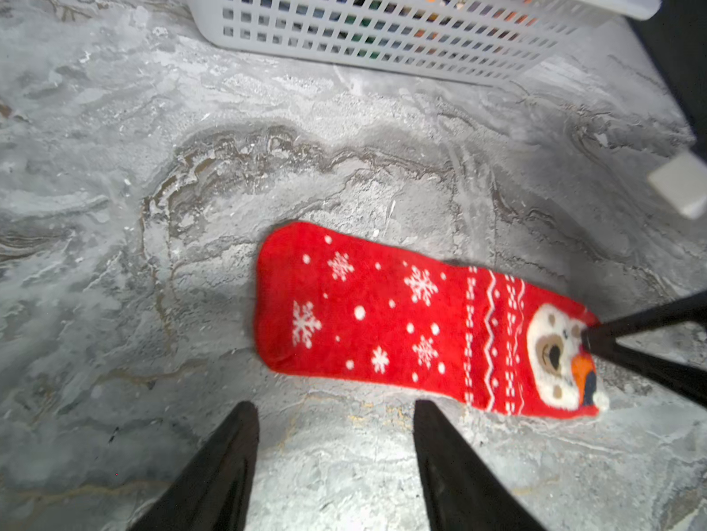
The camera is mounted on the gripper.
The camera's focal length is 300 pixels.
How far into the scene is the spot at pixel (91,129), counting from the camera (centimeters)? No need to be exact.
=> 16
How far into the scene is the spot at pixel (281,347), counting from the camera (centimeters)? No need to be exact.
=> 16
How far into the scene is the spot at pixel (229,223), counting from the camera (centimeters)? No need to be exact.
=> 17
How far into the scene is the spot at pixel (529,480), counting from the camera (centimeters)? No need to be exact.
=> 20
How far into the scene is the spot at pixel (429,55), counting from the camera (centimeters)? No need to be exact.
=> 23
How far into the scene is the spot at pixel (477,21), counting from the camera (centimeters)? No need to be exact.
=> 20
